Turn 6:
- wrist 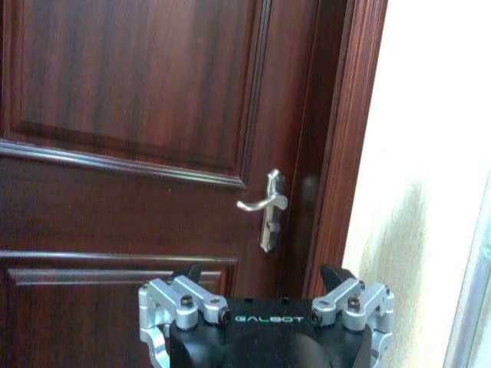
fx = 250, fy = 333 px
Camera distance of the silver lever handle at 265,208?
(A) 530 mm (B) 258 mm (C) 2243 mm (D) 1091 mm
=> (A)
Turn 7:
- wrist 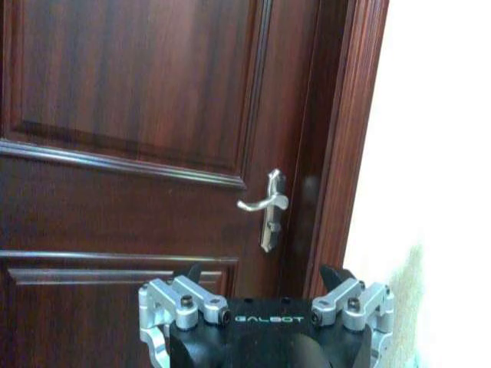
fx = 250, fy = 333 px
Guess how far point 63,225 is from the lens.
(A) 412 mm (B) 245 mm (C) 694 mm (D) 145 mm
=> (A)
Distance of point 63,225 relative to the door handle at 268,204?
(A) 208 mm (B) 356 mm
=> (B)
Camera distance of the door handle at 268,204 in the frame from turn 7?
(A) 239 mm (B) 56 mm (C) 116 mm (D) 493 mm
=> (D)
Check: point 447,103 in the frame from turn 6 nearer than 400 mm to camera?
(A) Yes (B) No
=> (B)
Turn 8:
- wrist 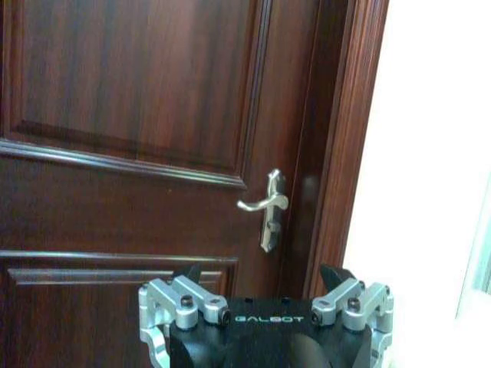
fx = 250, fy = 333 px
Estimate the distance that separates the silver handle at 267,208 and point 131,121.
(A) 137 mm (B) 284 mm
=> (B)
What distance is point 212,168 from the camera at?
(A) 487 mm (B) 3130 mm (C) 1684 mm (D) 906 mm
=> (A)
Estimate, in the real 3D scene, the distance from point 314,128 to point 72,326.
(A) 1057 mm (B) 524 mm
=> (B)
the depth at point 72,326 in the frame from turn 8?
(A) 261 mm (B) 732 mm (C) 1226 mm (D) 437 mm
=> (D)
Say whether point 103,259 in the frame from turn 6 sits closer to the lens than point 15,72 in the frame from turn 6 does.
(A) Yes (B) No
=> (B)
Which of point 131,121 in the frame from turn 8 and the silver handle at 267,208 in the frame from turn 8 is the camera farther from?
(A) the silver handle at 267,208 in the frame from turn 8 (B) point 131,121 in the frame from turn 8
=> (A)
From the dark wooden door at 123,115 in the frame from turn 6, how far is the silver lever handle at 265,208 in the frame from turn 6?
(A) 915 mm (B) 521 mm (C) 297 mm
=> (C)
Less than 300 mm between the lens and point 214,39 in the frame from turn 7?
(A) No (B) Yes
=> (A)
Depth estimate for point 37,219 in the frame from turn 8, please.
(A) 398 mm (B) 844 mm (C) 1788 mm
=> (A)
